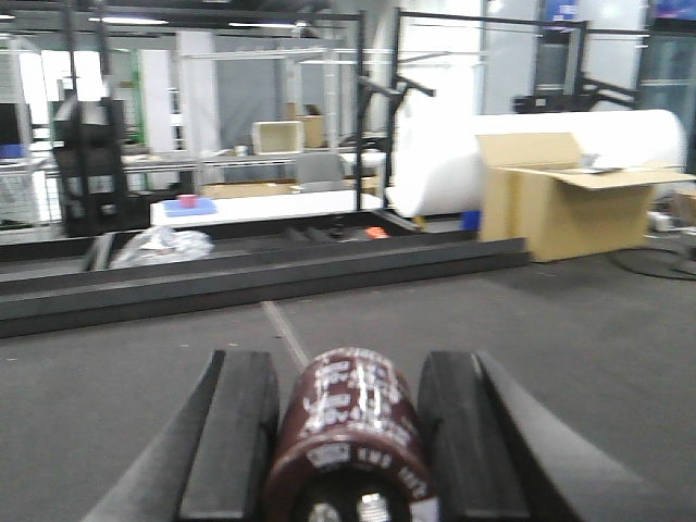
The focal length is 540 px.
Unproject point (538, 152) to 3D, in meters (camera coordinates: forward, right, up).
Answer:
(1.574, 0.555, 0.267)

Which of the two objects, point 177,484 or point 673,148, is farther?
point 673,148

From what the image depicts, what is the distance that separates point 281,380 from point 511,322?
1.592 ft

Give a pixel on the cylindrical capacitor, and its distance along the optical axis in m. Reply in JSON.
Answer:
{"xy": [350, 419], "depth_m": 0.098}

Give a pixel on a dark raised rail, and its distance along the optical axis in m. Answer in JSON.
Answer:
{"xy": [272, 277], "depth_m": 1.172}

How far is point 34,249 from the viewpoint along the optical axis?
177.8cm

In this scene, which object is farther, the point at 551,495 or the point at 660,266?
the point at 660,266

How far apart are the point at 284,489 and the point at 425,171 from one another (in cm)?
157.1

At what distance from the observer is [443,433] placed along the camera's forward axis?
9.2 centimetres

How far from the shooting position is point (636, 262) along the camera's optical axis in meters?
1.410

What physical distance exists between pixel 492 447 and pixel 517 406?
0.011m

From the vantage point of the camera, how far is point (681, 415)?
0.755m

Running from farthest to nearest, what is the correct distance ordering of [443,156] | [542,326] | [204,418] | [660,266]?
1. [443,156]
2. [660,266]
3. [542,326]
4. [204,418]

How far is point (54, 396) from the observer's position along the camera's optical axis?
0.850m

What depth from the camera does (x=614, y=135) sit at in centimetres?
176.3

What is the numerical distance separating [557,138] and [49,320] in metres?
1.400

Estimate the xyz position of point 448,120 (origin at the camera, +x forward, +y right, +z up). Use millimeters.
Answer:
(1526, 286, 351)

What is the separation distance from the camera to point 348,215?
6.749 ft

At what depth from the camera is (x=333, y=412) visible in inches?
3.94
